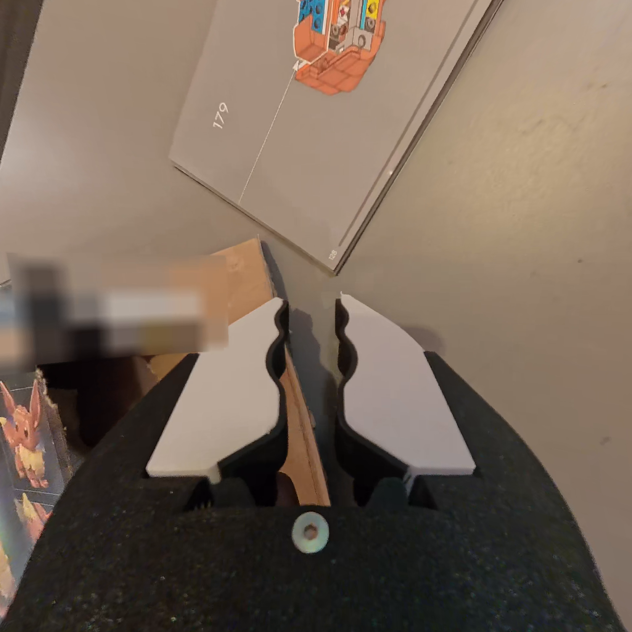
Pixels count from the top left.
How far back from the lens is the grey instruction booklet near x=304, y=135?
[A] 6.0 inches [B] 11.9 inches

[A]

Pixel x=274, y=425: more than 1 inch from the lens or not?
[A] Yes [B] No

[A]

What is the true 3D distance from pixel x=476, y=167 to the grey instruction booklet near x=304, y=135?
[A] 5.6 inches [B] 1.8 inches [C] 9.9 inches [D] 3.2 inches

[D]

How far from the camera would you say pixel x=329, y=230 is?
[A] 6.1 inches [B] 10.7 inches

[A]

Work out how far pixel x=265, y=158 is from the camera's viewpoint.
[A] 6.4 inches [B] 2.1 inches [C] 4.4 inches [D] 3.0 inches

[A]

I'm wondering how far pixel x=329, y=230 is from pixel x=619, y=383.
[A] 8.6 inches [B] 5.3 inches

[B]

How far off is pixel x=333, y=303 from pixel x=265, y=158?
[A] 4.9 inches [B] 3.3 inches [C] 2.2 inches

[B]

